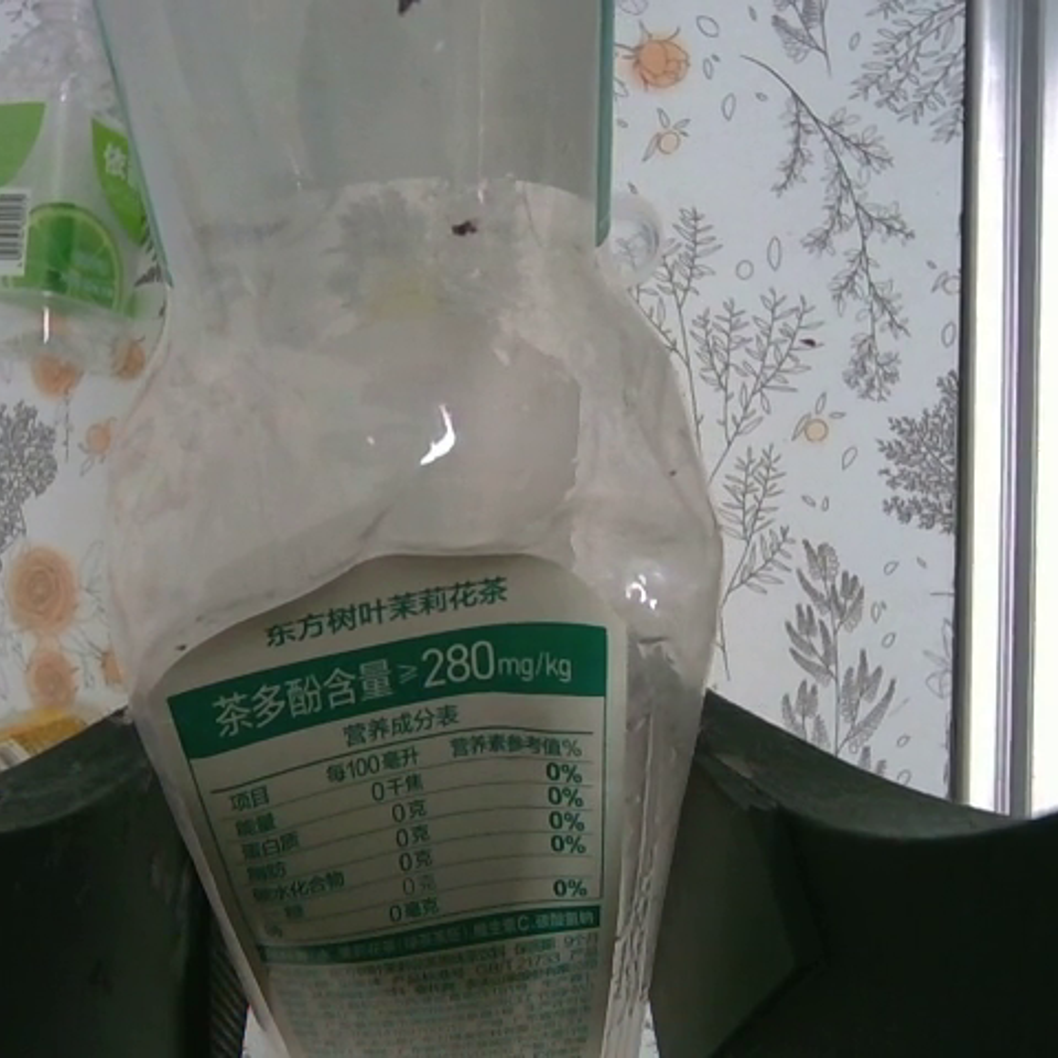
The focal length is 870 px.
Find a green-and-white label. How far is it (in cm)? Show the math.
Location: (404, 737)
Endpoints: (201, 807), (620, 807)
Size in the image = 620 - 201 = 419 px
Real size ≈ 4.2 cm
Depth = focal length * real size / size in the image = 870 * 4.2 / 419 = 8.7 cm
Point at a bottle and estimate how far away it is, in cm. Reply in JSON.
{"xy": [60, 265], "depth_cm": 33.6}
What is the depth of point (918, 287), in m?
0.291
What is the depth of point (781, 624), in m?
0.306
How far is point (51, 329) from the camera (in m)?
0.388
